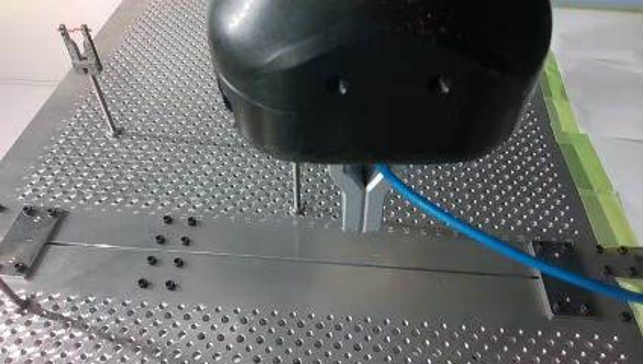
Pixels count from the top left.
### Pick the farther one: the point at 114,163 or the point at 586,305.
The point at 114,163

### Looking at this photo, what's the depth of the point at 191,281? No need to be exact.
About 52 centimeters

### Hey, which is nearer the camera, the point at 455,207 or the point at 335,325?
The point at 335,325

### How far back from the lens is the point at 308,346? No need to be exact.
About 47 centimeters

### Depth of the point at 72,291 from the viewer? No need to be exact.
About 50 centimeters

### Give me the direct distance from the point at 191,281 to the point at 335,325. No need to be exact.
About 17 centimeters

